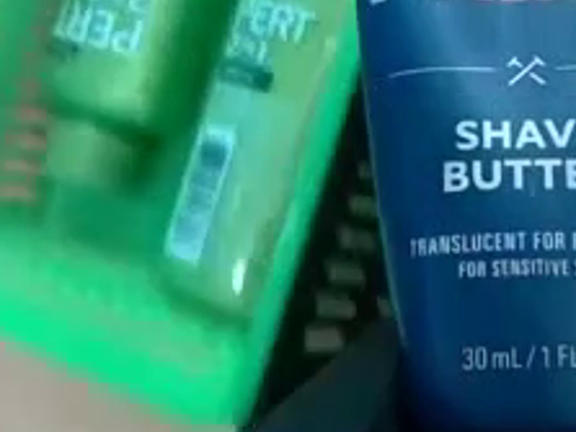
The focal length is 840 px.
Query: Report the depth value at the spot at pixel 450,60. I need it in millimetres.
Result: 84 millimetres
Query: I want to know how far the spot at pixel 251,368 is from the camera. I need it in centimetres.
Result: 15.6 centimetres
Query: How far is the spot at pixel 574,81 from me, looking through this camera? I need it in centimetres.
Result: 8.1 centimetres
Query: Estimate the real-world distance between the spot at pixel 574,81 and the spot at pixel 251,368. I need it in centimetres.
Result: 9.2 centimetres
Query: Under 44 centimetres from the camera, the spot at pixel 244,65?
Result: yes
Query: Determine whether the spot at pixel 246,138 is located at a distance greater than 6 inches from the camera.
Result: yes
